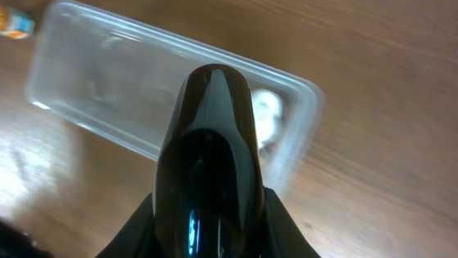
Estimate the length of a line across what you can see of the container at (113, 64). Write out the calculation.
Real size ≈ 18.2 cm
Edges: (150, 158), (190, 39)
Size in the image = √((190 - 150)² + (158 - 39)²) = 126 px
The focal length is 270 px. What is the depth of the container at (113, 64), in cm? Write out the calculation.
Distance from the camera = focal length × real size / size in the image = 270 × 18.2 / 126 = 39.0 cm
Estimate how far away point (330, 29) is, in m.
0.335
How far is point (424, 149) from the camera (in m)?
0.314
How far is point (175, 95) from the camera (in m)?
0.381
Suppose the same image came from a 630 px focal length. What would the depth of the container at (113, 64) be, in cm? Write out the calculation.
Distance from the camera = focal length × real size / size in the image = 630 × 18.2 / 126 = 91.0 cm
